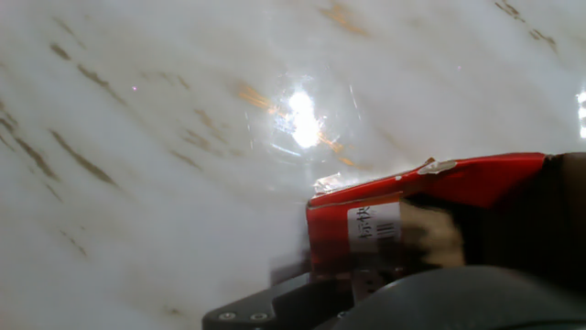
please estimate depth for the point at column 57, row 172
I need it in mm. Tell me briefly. The point at column 57, row 172 sits 346 mm from the camera.
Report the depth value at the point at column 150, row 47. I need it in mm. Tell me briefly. From the viewpoint of this photo, the point at column 150, row 47 is 345 mm away.
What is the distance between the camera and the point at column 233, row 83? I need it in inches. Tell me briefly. The range from the camera to the point at column 233, row 83 is 13.5 in.
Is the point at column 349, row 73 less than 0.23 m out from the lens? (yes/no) no
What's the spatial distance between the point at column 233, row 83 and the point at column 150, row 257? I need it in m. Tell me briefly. Straight-line distance, the point at column 233, row 83 to the point at column 150, row 257: 0.158 m.
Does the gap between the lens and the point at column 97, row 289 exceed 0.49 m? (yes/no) no
